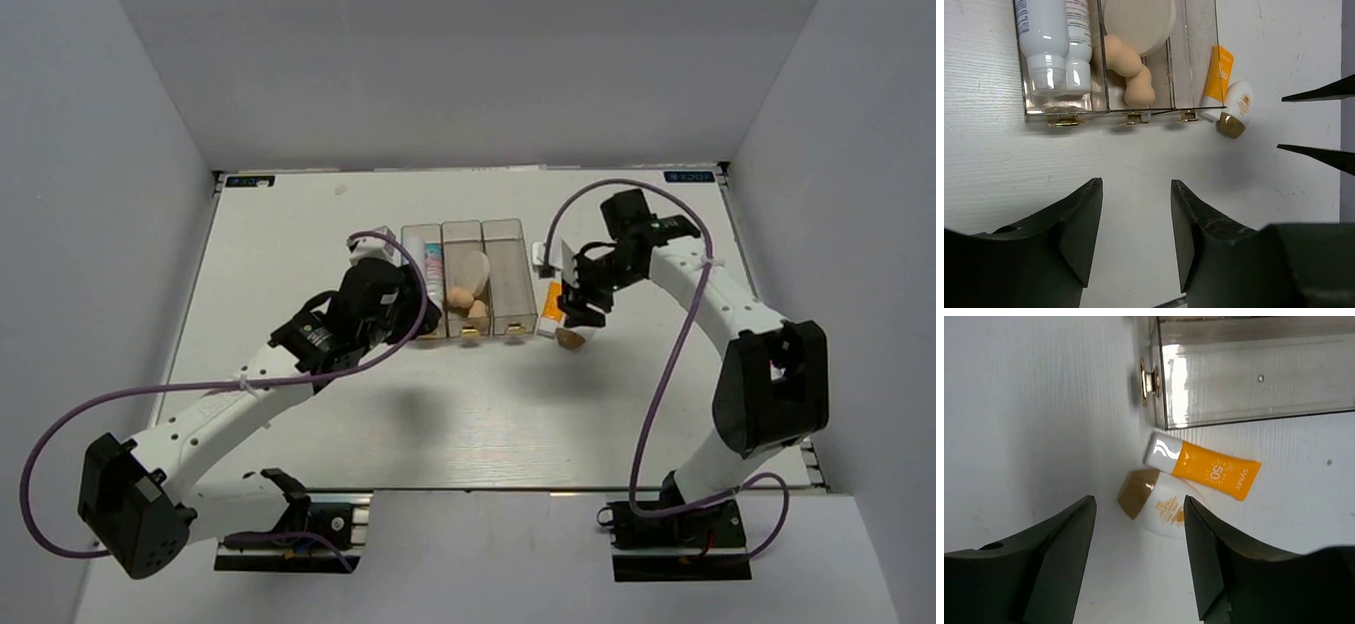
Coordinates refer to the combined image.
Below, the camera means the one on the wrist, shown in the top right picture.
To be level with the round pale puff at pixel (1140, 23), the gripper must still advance nine inches.
